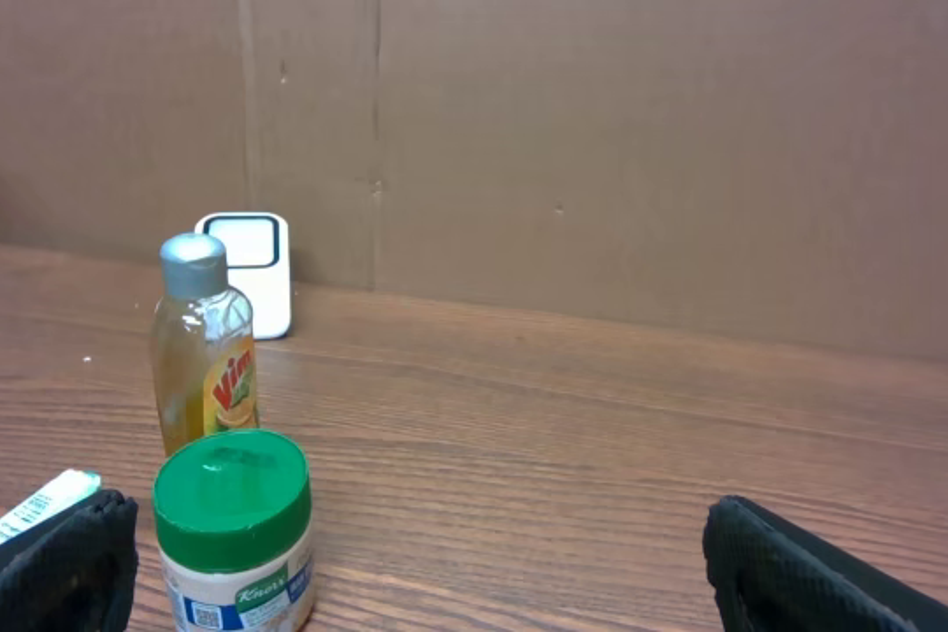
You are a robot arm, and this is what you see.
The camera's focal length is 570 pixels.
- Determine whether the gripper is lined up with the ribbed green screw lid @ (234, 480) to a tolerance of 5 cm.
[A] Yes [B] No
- B
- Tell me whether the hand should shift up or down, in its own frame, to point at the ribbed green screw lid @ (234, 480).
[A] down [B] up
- A
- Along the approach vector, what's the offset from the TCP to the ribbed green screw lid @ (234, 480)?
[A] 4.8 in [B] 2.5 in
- A
